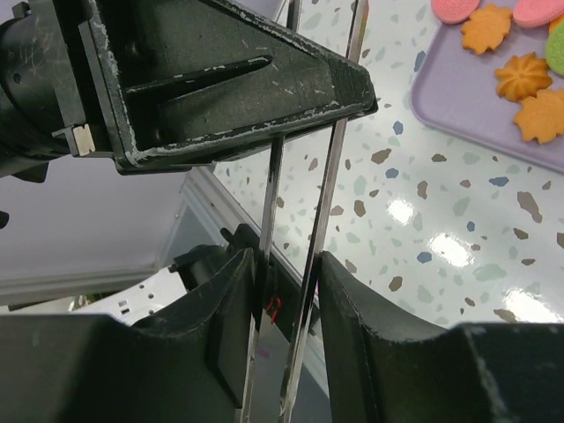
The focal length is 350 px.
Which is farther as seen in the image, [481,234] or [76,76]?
[481,234]

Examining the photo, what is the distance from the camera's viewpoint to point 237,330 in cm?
9.8

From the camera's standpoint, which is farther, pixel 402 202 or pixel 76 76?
pixel 402 202

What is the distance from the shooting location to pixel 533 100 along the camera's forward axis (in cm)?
29.0

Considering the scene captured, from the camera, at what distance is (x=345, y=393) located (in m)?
0.083

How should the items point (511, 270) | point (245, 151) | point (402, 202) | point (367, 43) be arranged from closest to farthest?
point (245, 151) < point (511, 270) < point (402, 202) < point (367, 43)

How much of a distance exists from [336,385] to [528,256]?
287 millimetres

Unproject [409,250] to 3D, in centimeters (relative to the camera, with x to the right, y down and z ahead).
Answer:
(13.2, 3.7, 37.9)

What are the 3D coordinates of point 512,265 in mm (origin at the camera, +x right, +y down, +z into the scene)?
(203, 44, 312)

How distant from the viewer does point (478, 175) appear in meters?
0.332

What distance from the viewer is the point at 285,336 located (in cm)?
49.1

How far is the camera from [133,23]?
0.122 m

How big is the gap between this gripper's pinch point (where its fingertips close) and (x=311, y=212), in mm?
327

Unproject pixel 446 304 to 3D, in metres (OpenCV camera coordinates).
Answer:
(0.161, 0.089, 0.352)

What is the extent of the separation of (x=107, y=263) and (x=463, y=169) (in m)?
0.657

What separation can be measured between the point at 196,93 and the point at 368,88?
5.9cm

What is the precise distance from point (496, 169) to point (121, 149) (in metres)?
0.326

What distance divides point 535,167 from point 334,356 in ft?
0.978

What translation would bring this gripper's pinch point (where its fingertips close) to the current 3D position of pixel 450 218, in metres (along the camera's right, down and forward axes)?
(0.165, -0.016, 0.200)

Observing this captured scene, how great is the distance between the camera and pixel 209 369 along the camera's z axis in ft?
0.210

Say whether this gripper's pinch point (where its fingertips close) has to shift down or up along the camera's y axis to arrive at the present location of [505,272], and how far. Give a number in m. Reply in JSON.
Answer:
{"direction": "down", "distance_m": 0.034}

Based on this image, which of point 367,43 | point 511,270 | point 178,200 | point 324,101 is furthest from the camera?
point 178,200

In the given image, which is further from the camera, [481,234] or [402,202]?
[402,202]

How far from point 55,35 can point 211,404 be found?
12.4cm

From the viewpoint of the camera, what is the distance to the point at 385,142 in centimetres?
40.0

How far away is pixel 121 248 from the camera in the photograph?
693mm

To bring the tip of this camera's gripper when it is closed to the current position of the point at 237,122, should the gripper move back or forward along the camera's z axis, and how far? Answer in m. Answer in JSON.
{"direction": "back", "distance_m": 0.030}
